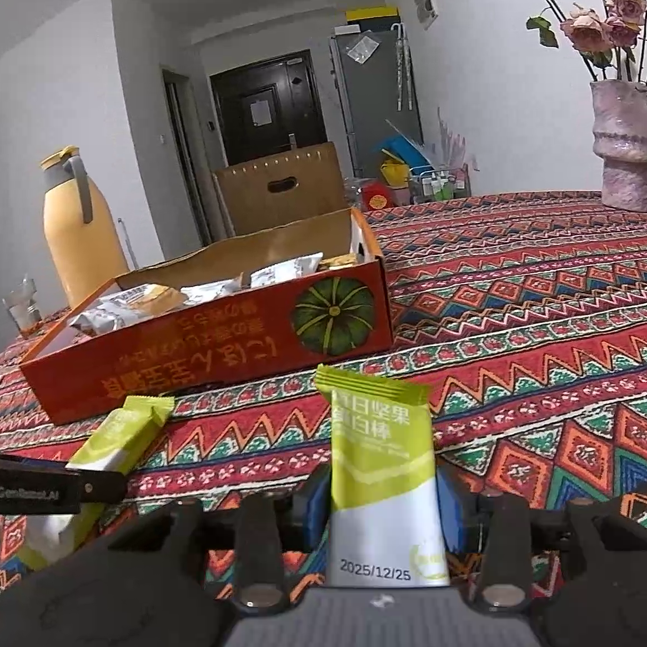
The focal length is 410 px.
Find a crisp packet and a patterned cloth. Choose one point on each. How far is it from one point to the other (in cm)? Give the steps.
Crisp packet: pixel (387, 541), depth ~ 11.1 cm
Patterned cloth: pixel (600, 353), depth ~ 25.3 cm
Offset in the image plane ~ 15.8 cm
Depth offset = 25.3 - 11.1 = 14.2 cm
Total distance = sqrt(offset in the image plane**2 + depth offset**2) = sqrt(15.8**2 + 14.2**2) = 21.2 cm
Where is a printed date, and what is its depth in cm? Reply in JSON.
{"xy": [359, 568], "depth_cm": 10.4}
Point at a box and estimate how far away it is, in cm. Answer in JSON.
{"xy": [266, 192], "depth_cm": 115.3}
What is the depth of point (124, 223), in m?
2.348
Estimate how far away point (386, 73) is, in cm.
243.3
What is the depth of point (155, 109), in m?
2.378
